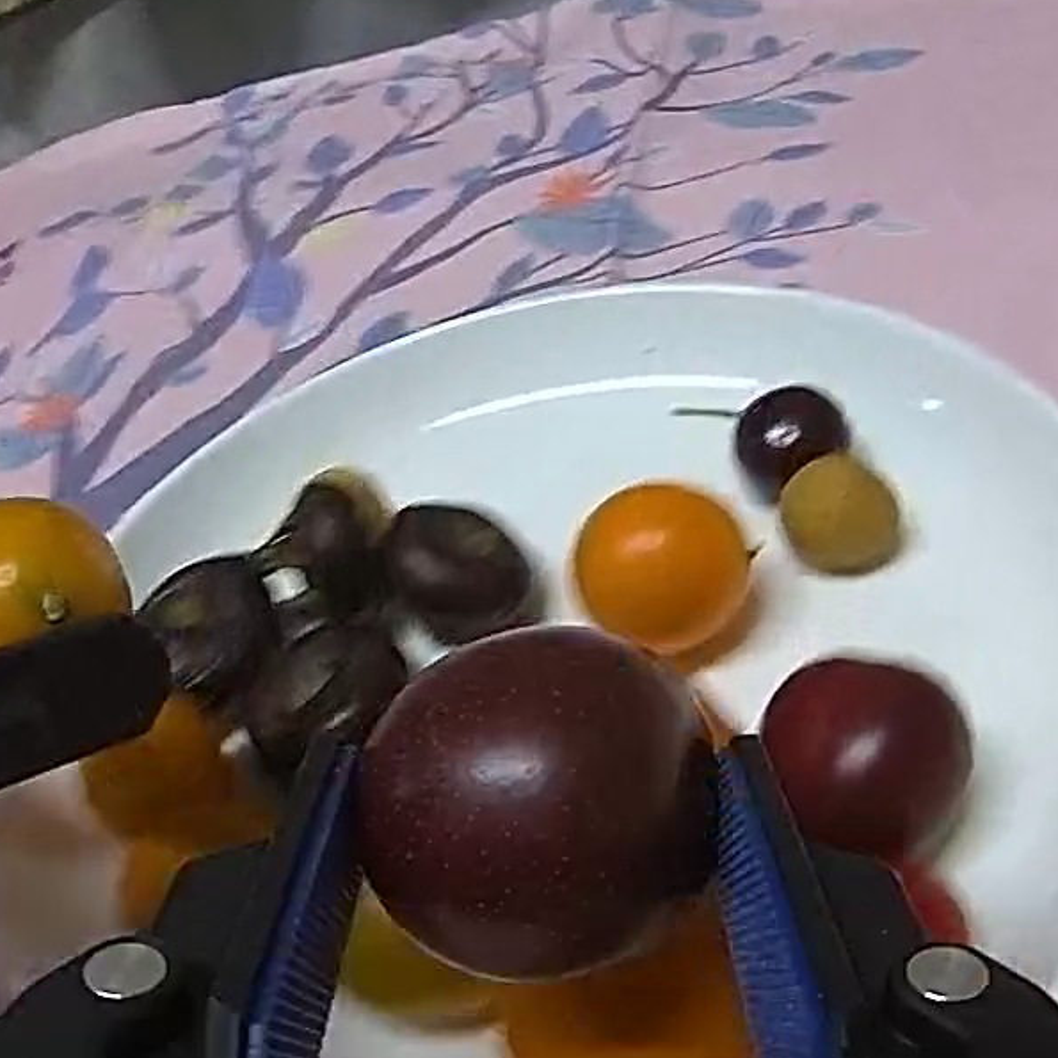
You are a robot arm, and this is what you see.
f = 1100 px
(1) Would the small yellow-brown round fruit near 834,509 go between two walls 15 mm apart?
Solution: no
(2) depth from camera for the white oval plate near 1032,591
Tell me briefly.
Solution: 217 mm or so.
